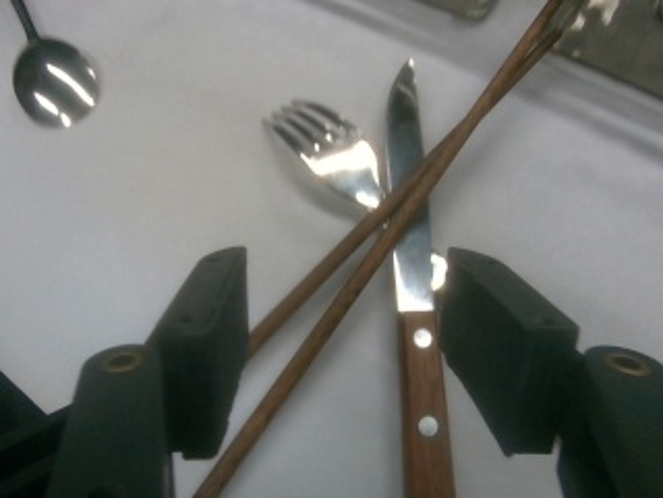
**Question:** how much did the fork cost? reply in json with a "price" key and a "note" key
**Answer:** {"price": null, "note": "can't tell the price from the photo"}

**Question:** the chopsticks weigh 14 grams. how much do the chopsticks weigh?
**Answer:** the chopsticks weigh 14 grams.

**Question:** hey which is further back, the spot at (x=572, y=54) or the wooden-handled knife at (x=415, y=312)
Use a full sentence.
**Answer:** Between the spot at (x=572, y=54) and the wooden-handled knife at (x=415, y=312), the object deeper in the scene is the spot at (x=572, y=54).

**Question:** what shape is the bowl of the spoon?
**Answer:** it's a rounded oval.

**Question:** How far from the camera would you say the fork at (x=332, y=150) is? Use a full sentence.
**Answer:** Along the camera's viewing axis, the fork at (x=332, y=150) is 175 mm out.

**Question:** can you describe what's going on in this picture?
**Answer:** a dark two-fingered gripper is over a white surface with some cutlery on it. a pair of brown wooden chopsticks lies across a fork and a knife with a wooden handle, and there's a spoon off in the top left corner. part of some metallic-looking items can be seen at the top right.

